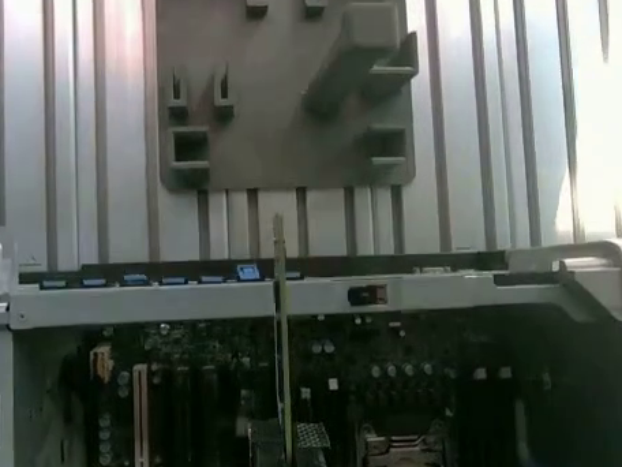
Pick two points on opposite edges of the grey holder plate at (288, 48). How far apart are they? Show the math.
Real size: about 20.2 cm
Edge pixels: (158, 56), (417, 49)
Apparent size = sqrt((417 - 158)^2 + (56 - 49)^2) = 259 px
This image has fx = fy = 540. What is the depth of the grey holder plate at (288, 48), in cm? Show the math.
Distance = focal length * real size / apparent size = 540 * 20.2 / 259 = 42.1 cm
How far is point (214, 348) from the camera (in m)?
0.409
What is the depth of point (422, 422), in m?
0.416
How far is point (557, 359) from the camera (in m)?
0.371
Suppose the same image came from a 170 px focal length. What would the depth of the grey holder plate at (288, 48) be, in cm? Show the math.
Distance = focal length * real size / apparent size = 170 * 20.2 / 259 = 13.3 cm
